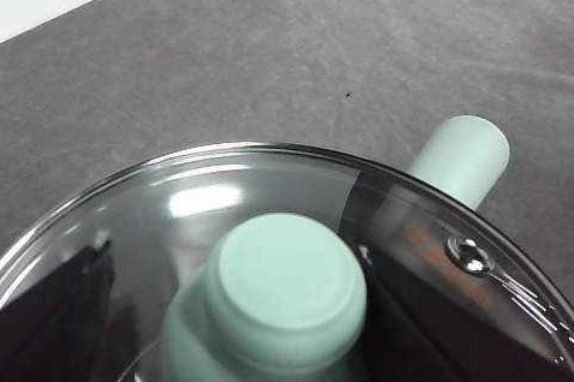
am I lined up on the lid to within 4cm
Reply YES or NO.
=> YES
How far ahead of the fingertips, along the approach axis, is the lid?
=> Only counting the approach direction, the lid is forward of the fingertip plane by 5.4cm.
